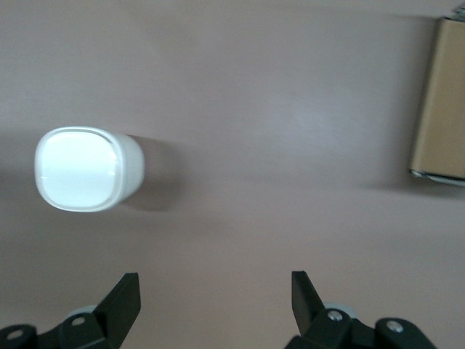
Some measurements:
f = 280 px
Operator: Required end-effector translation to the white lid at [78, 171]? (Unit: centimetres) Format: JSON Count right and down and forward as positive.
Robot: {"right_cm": -22.9, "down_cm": -2.5, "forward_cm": 26.8}
